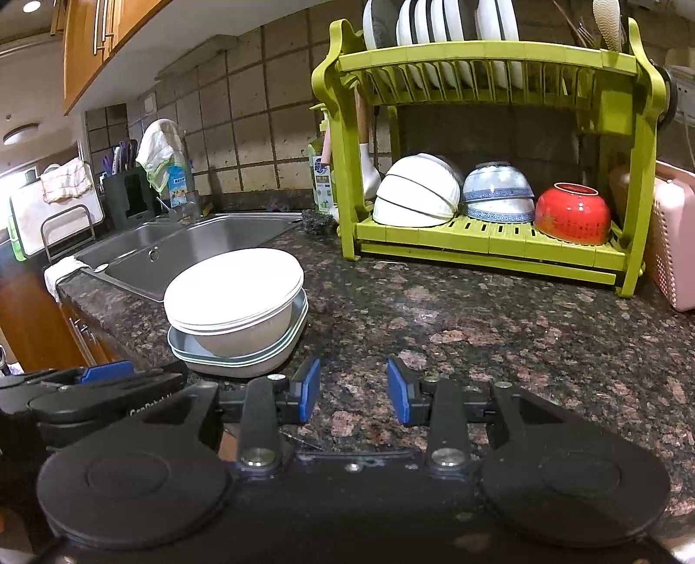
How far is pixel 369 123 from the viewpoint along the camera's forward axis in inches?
20.44

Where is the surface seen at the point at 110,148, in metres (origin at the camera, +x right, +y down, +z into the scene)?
(-1.579, -0.874, 1.491)

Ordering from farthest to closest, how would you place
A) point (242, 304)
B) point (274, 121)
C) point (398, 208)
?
point (274, 121), point (398, 208), point (242, 304)

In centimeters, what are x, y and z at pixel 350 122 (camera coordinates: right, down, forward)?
(-0.9, -22.6, 41.0)

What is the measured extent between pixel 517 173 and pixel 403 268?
231 millimetres

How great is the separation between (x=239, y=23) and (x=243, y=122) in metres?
0.30

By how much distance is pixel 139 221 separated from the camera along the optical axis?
3.366 feet

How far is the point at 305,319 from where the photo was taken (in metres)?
0.31

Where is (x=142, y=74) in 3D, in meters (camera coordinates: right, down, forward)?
(-0.708, -0.698, 0.725)

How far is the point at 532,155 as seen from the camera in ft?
1.76

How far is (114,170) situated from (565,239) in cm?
135.6

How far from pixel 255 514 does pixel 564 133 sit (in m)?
0.69

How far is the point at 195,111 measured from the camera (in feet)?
2.83

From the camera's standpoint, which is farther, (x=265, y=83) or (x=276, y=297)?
(x=265, y=83)

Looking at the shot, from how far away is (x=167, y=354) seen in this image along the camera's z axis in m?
0.30

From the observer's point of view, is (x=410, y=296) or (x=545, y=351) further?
(x=410, y=296)

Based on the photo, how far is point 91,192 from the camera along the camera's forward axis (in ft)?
2.88

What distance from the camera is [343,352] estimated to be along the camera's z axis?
293 millimetres

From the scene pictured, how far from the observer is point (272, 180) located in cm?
84.9

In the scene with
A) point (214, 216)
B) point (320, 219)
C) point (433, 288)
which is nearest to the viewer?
point (433, 288)

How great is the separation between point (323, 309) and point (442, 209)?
213 mm

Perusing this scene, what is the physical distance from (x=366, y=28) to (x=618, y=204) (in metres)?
0.48

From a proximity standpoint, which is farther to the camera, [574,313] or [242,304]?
[574,313]
